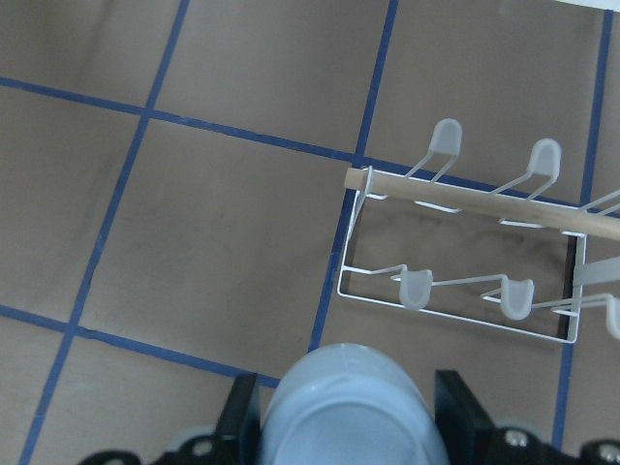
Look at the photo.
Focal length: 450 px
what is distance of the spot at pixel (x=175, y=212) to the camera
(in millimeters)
~464 mm
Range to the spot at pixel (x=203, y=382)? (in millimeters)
~432 mm
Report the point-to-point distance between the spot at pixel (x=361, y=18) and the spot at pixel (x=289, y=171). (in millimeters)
~193 mm
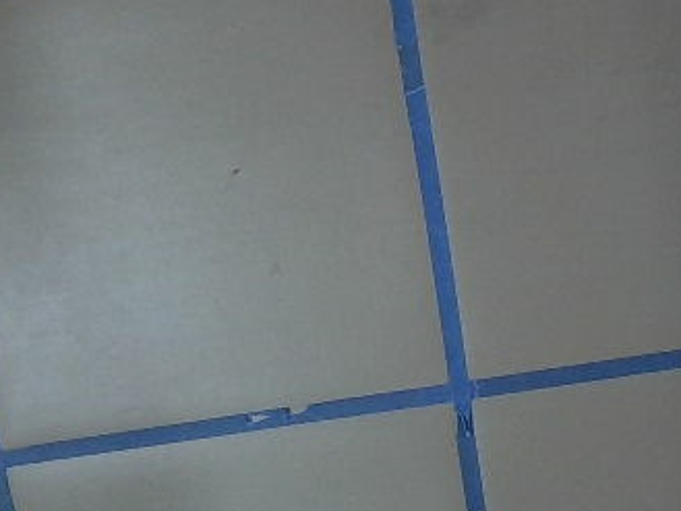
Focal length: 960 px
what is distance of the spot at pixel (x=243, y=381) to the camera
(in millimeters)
~503 mm
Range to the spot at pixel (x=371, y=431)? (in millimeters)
~506 mm
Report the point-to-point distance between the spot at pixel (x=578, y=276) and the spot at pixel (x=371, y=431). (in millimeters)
~134 mm
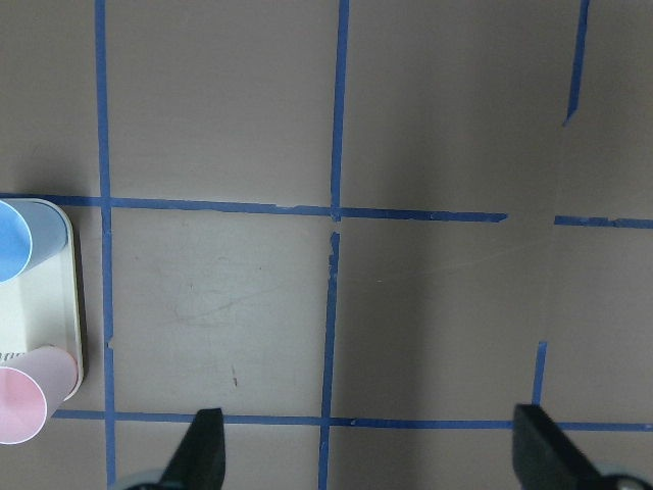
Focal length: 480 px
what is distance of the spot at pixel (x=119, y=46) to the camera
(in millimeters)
~469 mm
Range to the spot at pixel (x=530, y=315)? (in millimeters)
~530 mm
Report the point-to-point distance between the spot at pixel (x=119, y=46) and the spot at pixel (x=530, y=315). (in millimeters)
~513 mm
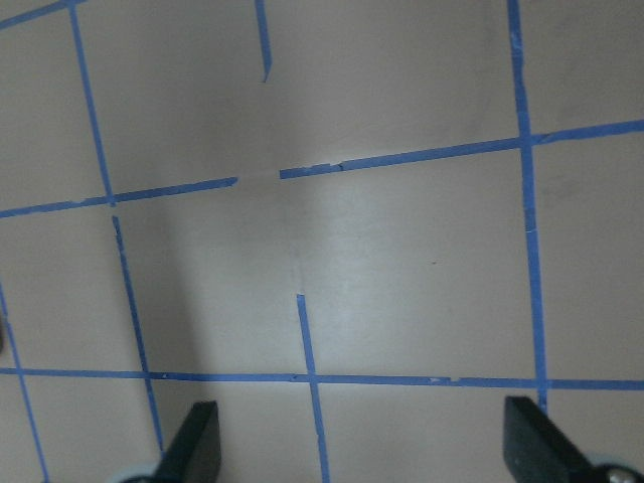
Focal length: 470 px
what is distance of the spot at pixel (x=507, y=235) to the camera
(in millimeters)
~453 mm
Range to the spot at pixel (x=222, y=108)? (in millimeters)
~517 mm
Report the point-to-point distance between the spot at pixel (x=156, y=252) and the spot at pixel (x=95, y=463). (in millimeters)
~362 mm
